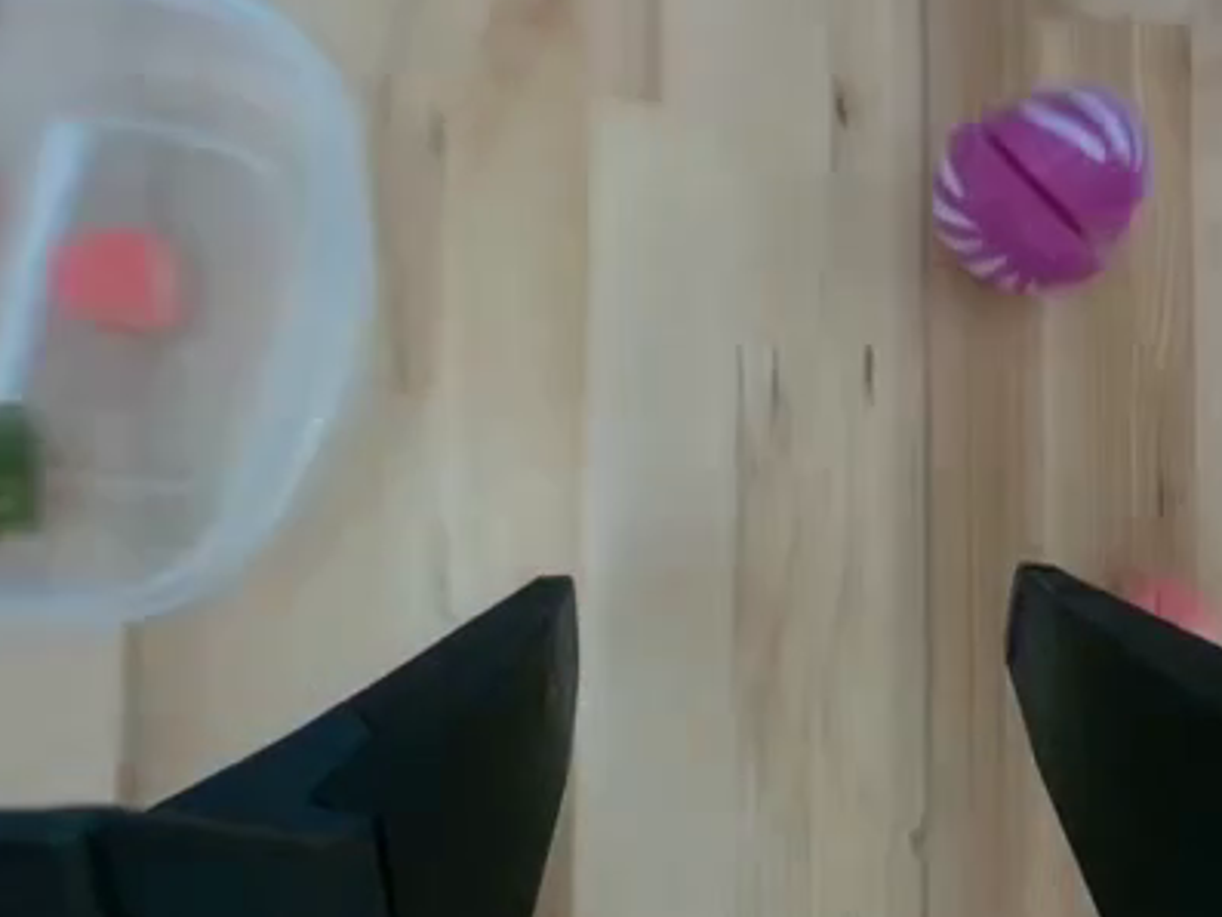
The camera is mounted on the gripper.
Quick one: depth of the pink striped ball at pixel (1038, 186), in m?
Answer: 0.247 m
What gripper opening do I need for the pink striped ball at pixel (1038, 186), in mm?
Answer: 51 mm
